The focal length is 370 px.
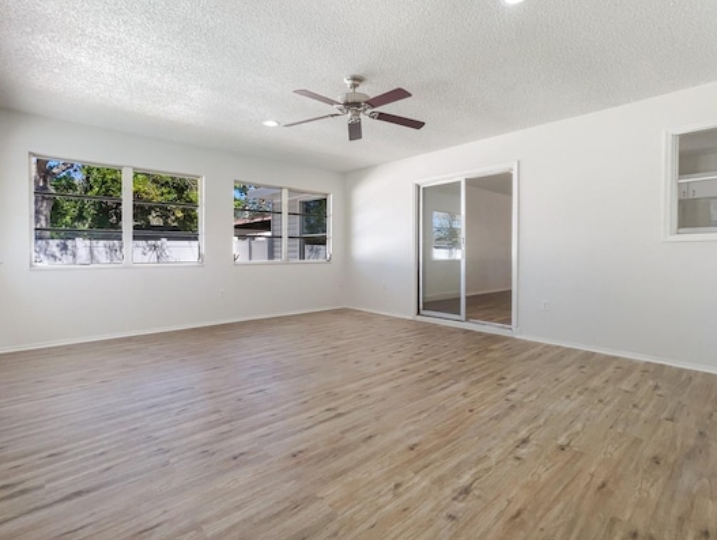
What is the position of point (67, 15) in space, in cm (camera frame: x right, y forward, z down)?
(-189, 235, -166)

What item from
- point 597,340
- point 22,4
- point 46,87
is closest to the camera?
point 22,4

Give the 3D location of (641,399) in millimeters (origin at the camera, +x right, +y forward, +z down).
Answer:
(2148, 2852, 973)

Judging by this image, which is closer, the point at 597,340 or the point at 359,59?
the point at 359,59

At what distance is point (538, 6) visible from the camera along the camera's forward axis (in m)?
2.26

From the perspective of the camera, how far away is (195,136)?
4.95 m

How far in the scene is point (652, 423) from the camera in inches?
96.5

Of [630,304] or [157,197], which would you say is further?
[157,197]

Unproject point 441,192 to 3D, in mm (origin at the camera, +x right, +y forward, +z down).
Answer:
(1393, 6163, -1313)

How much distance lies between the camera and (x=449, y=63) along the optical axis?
9.78 feet

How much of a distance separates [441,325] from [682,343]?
279 centimetres

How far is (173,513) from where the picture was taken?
1.64 metres

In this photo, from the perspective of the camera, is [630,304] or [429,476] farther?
[630,304]

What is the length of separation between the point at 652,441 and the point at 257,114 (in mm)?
4402

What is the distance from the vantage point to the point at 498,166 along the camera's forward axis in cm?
496

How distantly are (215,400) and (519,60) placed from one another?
11.8ft

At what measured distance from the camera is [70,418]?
8.34 ft

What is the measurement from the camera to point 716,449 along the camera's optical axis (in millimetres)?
2144

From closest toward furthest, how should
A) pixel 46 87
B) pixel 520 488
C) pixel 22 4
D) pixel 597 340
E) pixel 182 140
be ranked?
pixel 520 488 → pixel 22 4 → pixel 46 87 → pixel 597 340 → pixel 182 140

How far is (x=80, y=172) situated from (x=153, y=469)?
167 inches

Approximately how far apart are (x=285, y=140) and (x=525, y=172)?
10.6 ft

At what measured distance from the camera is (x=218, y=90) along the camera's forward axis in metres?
3.48

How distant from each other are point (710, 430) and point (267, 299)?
5.51 metres
